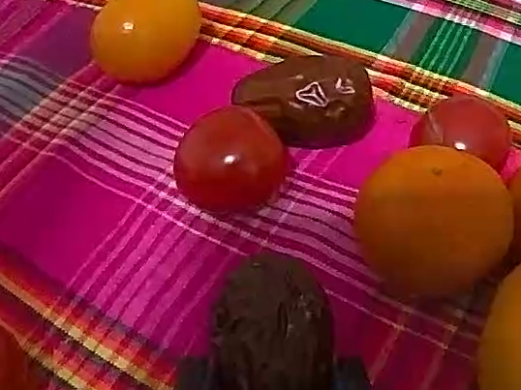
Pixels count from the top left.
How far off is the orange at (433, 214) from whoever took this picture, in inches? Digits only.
4.9
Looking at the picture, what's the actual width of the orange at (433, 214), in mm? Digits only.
36
